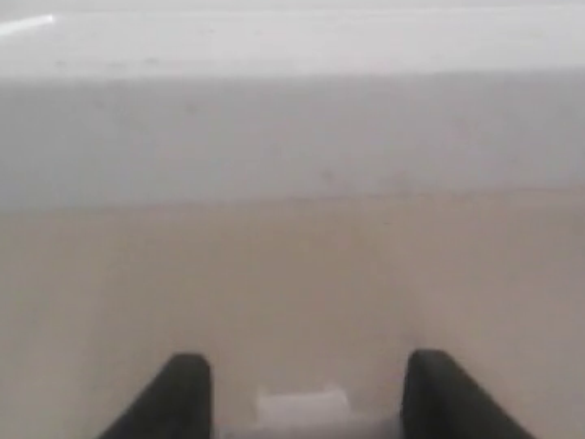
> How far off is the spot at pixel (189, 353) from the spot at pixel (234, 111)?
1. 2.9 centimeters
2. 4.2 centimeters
2
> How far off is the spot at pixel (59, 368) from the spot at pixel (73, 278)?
1.7 centimeters
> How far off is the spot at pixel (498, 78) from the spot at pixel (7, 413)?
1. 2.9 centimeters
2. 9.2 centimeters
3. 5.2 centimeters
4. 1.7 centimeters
2
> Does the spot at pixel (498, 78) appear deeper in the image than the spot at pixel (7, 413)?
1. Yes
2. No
2
